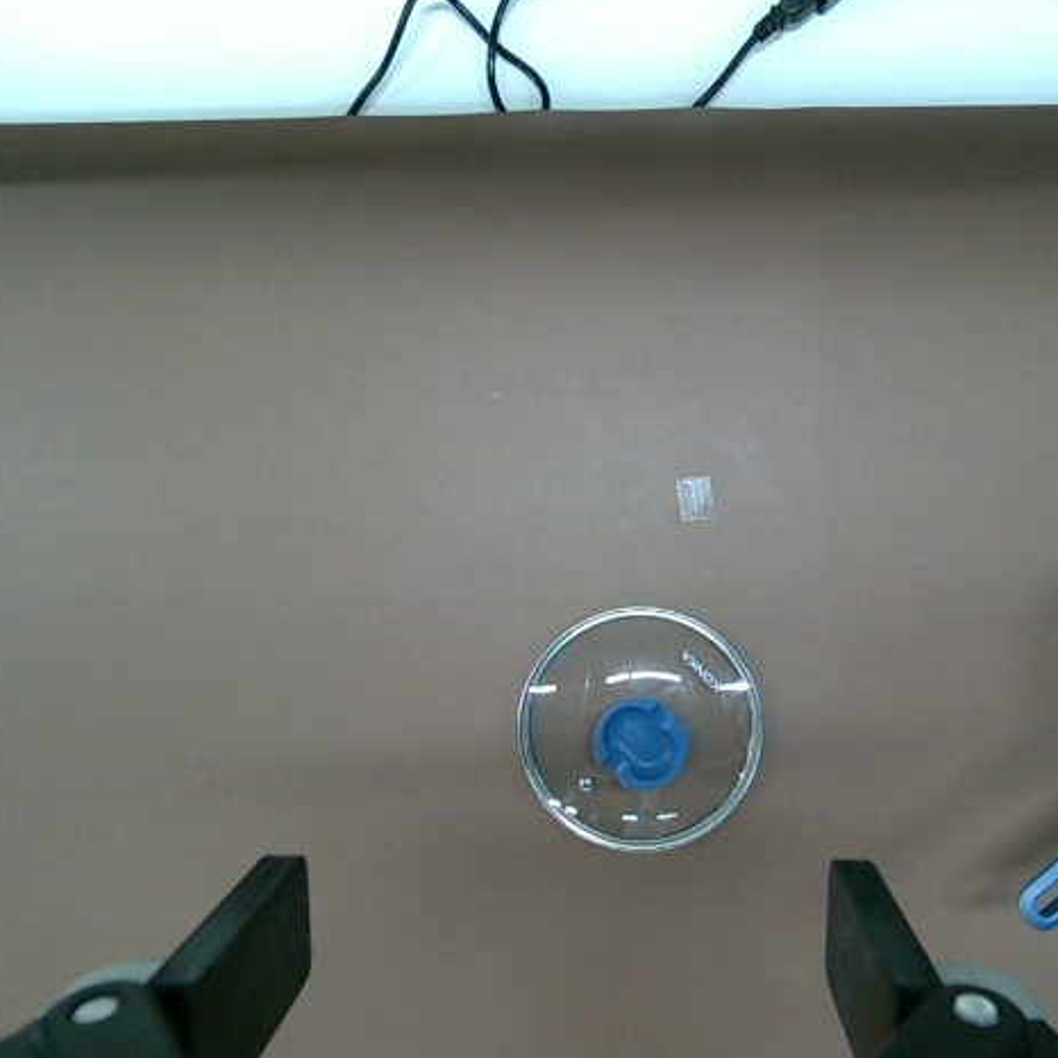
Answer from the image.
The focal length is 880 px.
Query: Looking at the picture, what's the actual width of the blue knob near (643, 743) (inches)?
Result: 2.5
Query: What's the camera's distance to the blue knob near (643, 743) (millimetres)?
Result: 580
